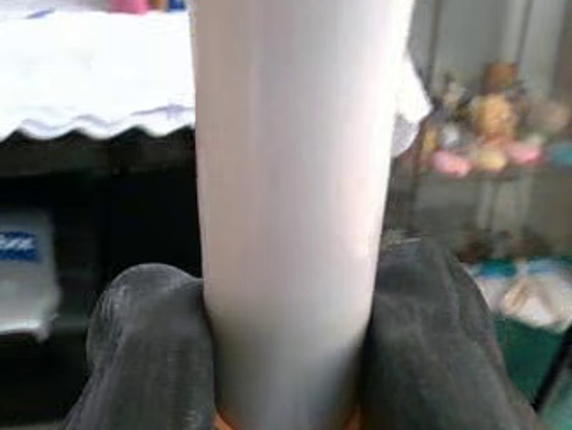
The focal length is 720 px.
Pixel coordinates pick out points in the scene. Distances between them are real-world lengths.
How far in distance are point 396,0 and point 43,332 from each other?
78.9 cm

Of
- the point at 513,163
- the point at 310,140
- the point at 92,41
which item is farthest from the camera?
the point at 513,163

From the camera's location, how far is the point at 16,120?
759mm

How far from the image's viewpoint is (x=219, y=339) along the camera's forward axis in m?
0.083

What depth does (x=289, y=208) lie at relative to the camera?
0.236 ft

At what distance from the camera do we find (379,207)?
7.9 centimetres

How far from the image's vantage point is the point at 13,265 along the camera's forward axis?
2.699ft

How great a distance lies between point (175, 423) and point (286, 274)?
0.77 inches

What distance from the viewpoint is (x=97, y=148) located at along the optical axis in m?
0.795

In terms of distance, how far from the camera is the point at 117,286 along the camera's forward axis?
3.73 inches

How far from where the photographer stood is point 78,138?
0.788m

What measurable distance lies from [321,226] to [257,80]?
0.054 feet

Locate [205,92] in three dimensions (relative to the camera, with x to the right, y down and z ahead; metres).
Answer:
(-0.008, -0.012, 0.073)

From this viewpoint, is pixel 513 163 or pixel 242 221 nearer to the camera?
pixel 242 221

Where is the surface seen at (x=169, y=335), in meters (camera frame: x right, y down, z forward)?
(-0.013, 0.013, 0.078)

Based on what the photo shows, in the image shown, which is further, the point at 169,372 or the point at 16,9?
the point at 16,9

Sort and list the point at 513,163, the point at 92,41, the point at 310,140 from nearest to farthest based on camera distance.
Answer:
the point at 310,140, the point at 92,41, the point at 513,163

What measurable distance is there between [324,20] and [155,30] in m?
0.765

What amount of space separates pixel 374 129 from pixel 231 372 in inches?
1.30

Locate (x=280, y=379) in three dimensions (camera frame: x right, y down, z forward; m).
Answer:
(-0.001, 0.019, 0.082)

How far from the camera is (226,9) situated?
0.219 feet

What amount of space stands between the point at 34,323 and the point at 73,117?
0.763 ft

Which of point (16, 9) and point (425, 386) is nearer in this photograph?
point (425, 386)
